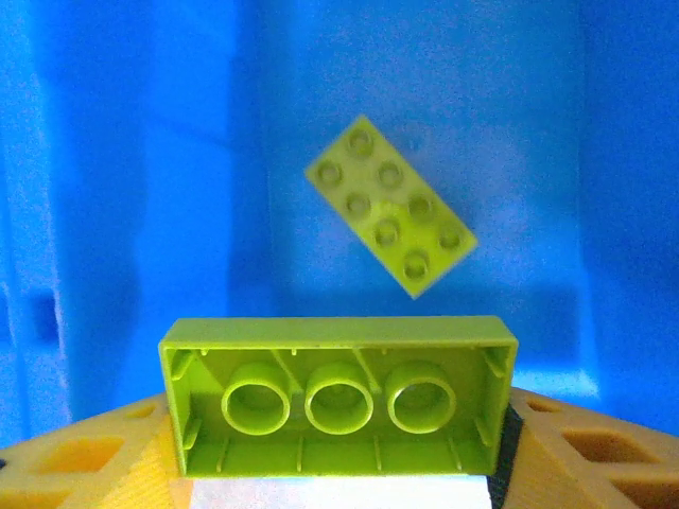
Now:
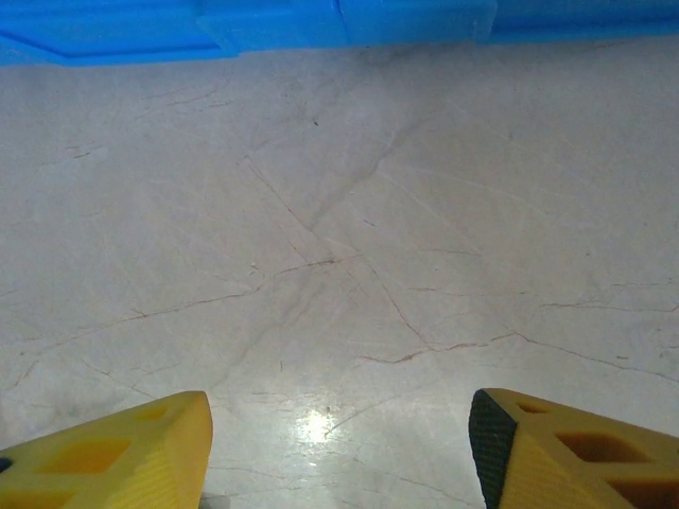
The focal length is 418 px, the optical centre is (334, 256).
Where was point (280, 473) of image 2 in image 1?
out of view
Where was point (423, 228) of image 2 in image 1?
out of view
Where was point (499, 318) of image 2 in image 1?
out of view
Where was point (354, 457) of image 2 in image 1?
out of view
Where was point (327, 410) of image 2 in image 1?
out of view
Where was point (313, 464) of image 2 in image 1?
out of view
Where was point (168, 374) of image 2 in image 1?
out of view
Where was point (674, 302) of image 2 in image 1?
out of view
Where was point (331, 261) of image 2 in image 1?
out of view
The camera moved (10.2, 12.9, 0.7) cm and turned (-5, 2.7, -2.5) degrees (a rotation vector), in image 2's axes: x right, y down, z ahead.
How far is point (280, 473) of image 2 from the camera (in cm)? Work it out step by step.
Match in image 1: out of view, so can't triangulate
Depth ≈ 20.2 cm
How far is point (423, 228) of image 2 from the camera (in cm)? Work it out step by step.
Match in image 1: out of view, so can't triangulate
Depth ≈ 17.3 cm
